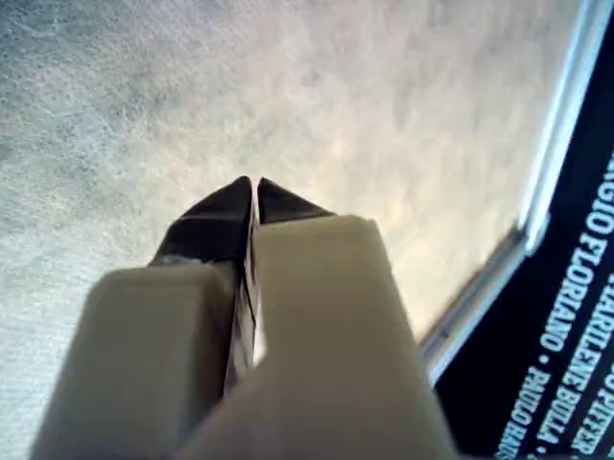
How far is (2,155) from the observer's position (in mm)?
119

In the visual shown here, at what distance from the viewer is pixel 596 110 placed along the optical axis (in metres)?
0.508

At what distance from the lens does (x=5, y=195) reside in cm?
12.2

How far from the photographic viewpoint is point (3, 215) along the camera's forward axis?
124mm
